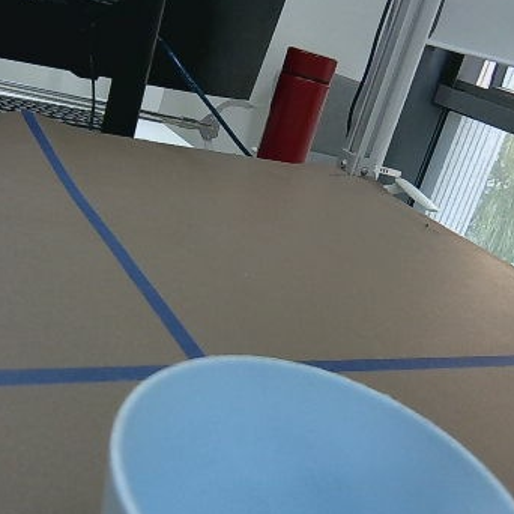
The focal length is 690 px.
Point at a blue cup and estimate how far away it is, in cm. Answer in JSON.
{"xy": [260, 469], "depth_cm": 15.6}
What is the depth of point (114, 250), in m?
0.41
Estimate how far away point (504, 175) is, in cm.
232.3
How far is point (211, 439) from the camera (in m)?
0.15
